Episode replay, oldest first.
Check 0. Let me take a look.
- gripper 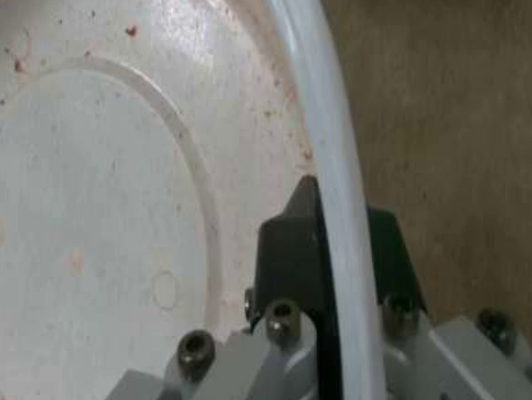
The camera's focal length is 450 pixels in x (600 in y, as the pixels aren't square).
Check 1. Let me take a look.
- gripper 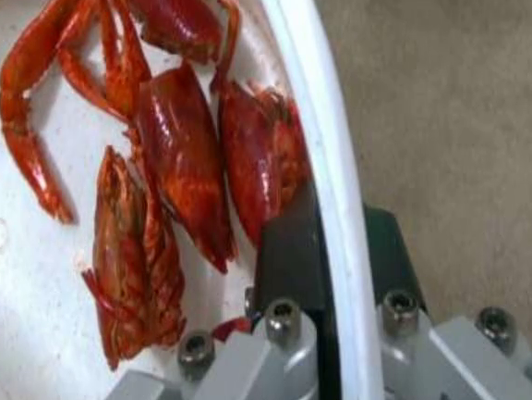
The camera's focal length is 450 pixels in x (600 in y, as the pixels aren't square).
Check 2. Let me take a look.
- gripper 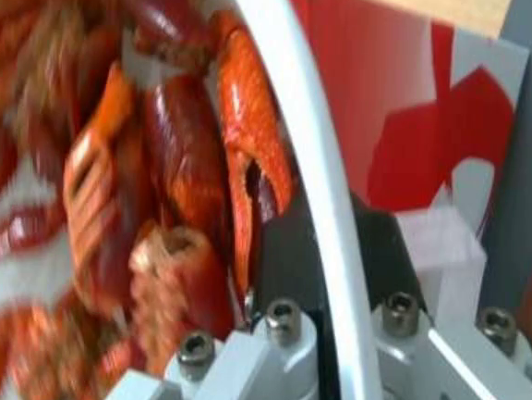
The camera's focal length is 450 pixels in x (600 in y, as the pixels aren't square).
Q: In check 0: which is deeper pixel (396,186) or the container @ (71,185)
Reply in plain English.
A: Pixel (396,186) is farther.
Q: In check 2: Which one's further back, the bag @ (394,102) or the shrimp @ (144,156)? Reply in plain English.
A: The bag.
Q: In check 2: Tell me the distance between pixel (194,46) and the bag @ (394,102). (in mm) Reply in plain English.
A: I get 183 mm.
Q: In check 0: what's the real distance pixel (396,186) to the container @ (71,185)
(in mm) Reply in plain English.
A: ~586 mm
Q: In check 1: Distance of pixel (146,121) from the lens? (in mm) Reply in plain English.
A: Estimated at 171 mm.
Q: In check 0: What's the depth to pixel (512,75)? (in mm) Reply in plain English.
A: 633 mm.
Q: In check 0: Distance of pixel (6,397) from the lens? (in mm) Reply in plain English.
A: It's roughly 208 mm from the lens.
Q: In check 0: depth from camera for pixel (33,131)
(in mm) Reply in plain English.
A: 206 mm.
